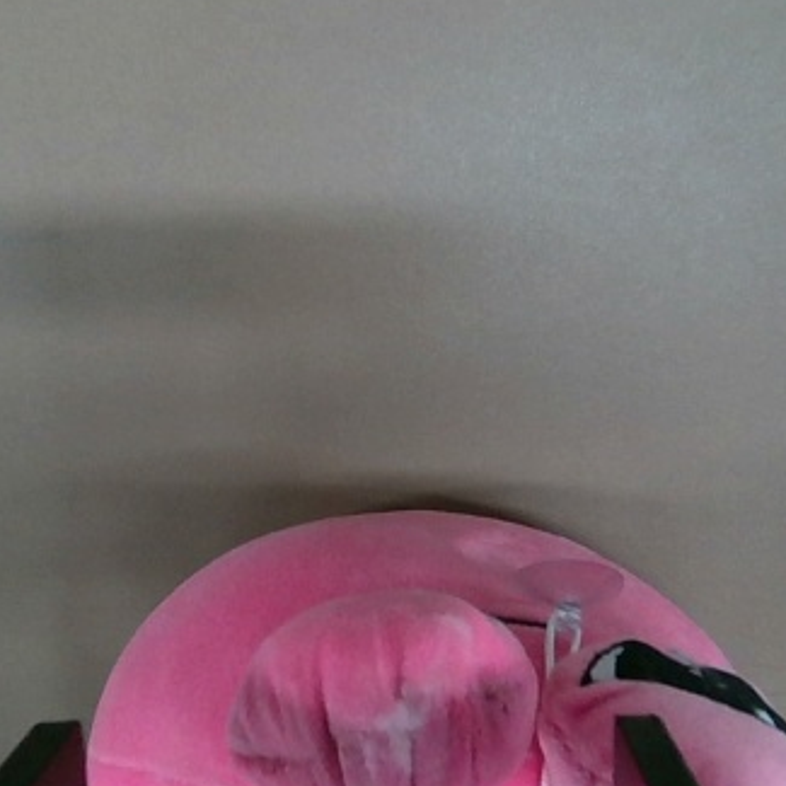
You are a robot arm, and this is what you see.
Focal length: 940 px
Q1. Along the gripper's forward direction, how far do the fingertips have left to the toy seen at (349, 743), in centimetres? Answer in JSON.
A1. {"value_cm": 1.6}

